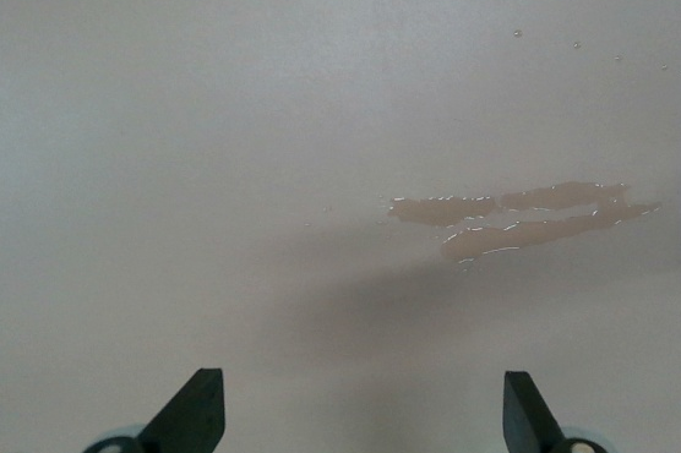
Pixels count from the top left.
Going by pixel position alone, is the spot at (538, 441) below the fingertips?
yes
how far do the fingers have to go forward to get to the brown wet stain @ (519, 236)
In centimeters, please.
40.8 centimeters
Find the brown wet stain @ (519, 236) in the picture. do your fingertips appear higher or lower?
lower
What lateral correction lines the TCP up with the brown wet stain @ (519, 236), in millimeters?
159 millimeters right
